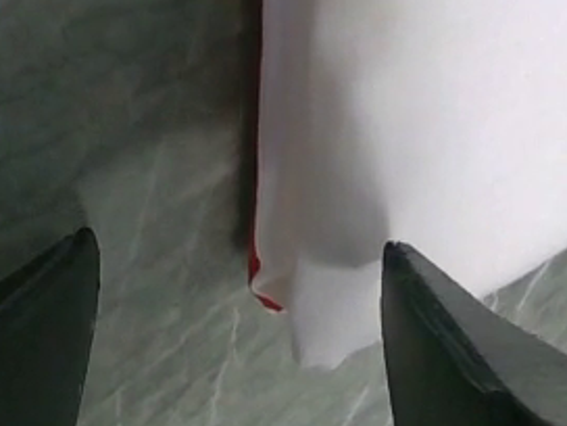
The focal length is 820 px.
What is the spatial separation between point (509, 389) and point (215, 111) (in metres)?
0.091

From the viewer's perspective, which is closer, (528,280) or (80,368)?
(80,368)

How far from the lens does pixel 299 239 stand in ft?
0.529

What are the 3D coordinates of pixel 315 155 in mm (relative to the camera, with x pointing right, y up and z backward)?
(6, 11, -148)

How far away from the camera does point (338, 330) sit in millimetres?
175

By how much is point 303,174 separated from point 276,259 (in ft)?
0.083

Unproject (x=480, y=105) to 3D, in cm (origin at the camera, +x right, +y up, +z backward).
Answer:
(3.8, 2.1, -15.6)

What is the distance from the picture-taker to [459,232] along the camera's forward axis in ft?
0.565

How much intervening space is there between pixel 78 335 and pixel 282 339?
9.6cm

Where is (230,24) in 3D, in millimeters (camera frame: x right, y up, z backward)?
(-10, 35, -147)

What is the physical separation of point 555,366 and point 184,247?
0.328 ft

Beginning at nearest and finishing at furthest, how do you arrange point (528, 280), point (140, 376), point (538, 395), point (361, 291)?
1. point (538, 395)
2. point (361, 291)
3. point (140, 376)
4. point (528, 280)

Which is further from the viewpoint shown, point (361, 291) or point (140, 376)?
point (140, 376)

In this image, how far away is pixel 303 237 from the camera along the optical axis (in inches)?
6.29

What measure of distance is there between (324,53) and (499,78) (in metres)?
0.040

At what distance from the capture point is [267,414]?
0.807ft

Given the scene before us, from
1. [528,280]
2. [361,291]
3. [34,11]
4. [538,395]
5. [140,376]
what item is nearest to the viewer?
[538,395]

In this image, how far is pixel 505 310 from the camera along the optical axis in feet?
1.034

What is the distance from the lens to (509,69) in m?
0.157

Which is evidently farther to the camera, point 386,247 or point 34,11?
point 386,247

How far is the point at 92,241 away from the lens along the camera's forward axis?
147mm

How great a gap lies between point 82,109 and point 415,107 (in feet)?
0.193

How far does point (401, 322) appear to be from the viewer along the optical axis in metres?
0.133
